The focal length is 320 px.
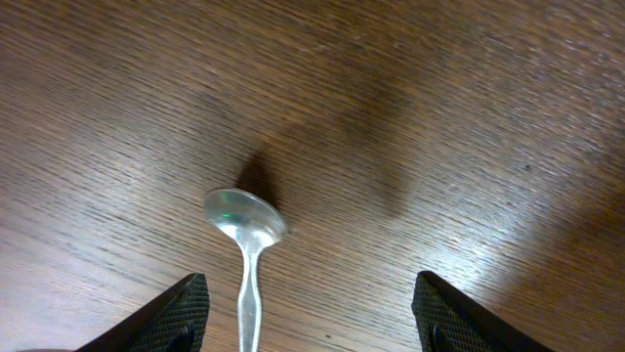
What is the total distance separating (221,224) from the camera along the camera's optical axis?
10.8cm

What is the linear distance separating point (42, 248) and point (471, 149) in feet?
0.57

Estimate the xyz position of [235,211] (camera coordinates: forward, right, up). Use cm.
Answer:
(10.4, -2.6, -1.1)

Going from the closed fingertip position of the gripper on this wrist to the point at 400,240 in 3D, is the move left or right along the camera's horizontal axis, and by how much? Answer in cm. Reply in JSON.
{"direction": "right", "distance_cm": 3.1}

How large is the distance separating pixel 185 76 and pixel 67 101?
42mm

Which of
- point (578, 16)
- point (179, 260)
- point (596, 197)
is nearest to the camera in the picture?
point (578, 16)

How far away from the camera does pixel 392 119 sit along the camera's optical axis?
9.0cm

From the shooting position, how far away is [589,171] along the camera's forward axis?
9.0 cm

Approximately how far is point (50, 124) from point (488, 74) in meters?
0.14

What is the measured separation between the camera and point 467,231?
0.343 ft

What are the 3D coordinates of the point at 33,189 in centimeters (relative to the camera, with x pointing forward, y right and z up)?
(12.0, -10.7, -0.5)

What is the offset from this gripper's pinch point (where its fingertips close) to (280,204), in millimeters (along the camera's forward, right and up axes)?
(13, -10, 24)

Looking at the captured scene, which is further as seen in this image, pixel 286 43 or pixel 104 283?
pixel 104 283

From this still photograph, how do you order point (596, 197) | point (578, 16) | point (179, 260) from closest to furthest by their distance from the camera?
point (578, 16)
point (596, 197)
point (179, 260)

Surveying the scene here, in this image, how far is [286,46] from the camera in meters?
0.08

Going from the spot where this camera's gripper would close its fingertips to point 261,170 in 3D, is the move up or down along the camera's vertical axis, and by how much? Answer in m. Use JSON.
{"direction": "up", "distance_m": 0.036}

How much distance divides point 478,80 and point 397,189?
0.124 ft

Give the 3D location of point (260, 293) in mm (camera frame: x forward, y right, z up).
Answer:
(130, -22, -48)

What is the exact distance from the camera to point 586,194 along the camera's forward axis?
9.3 centimetres

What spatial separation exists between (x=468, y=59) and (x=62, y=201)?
0.486 ft

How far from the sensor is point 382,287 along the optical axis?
0.12 m

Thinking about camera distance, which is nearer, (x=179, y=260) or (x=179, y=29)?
(x=179, y=29)

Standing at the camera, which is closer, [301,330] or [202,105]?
[202,105]

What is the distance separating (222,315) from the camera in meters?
0.14

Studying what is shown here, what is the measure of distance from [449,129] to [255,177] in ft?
0.20

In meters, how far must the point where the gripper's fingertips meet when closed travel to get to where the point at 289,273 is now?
0.03

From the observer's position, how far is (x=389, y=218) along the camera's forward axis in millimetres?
106
